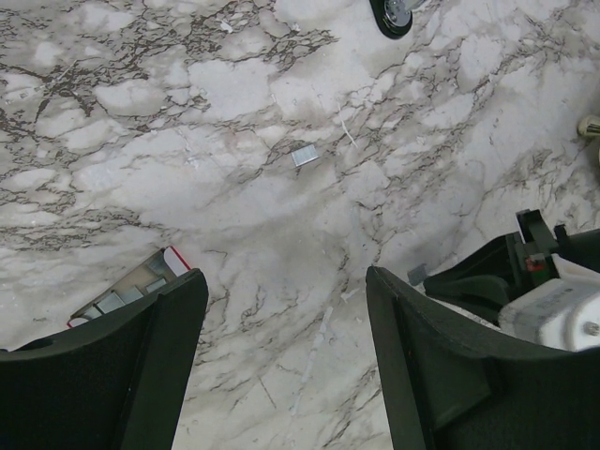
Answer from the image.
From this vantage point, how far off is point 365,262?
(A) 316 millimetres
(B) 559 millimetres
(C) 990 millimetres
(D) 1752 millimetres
A
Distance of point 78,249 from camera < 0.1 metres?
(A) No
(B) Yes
A
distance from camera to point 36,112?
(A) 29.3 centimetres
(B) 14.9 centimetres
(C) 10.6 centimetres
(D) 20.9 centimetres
D
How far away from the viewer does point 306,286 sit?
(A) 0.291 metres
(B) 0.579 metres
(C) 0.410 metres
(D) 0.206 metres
A
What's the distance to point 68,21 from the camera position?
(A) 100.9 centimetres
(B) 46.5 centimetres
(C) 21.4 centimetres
C
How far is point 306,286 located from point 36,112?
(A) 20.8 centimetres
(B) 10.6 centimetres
A
